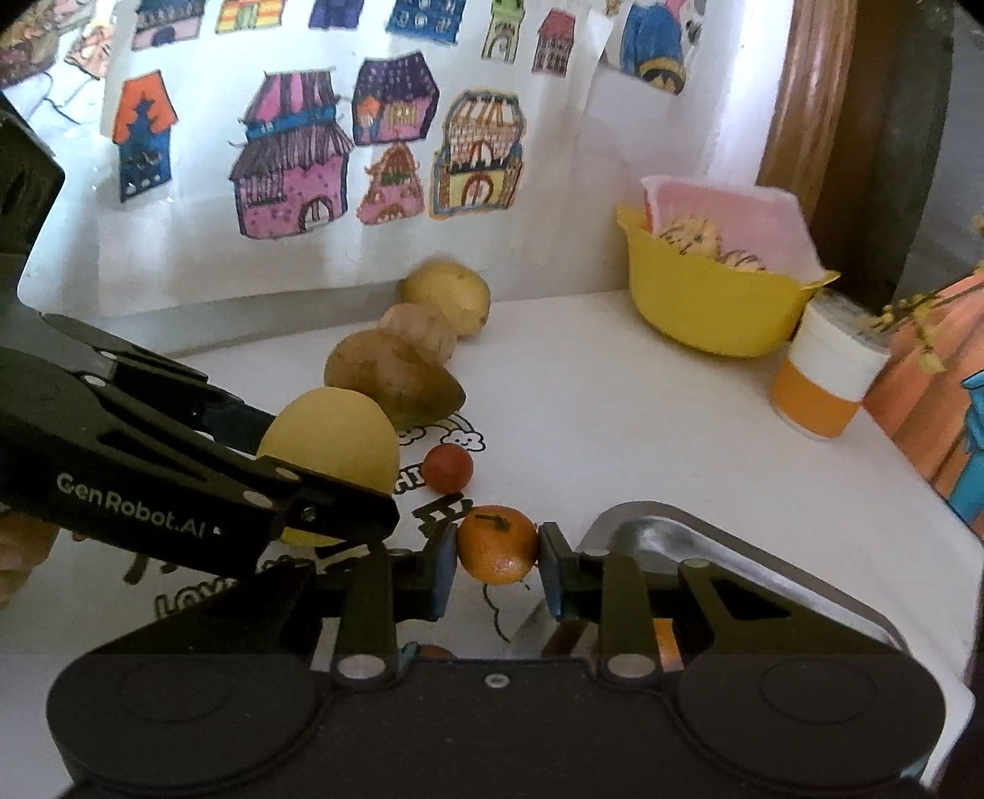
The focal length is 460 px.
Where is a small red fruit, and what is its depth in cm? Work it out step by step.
Pixel: (447, 469)
Edges: (433, 491), (461, 447)
Apparent span = sqrt((461 - 433)^2 + (491 - 447)^2) = 52 px
Actual span ≈ 2.5 cm
Distance from the camera = focal length * actual span / apparent span = 460 * 2.5 / 52 = 22.1 cm
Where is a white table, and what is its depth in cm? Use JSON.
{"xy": [646, 394], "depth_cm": 31.9}
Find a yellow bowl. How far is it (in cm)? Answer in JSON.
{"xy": [707, 308], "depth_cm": 33.3}
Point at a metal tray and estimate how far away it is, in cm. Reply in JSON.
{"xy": [738, 554], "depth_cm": 19.3}
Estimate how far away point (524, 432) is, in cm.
26.6
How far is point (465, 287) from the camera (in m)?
0.308
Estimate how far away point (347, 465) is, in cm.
14.8
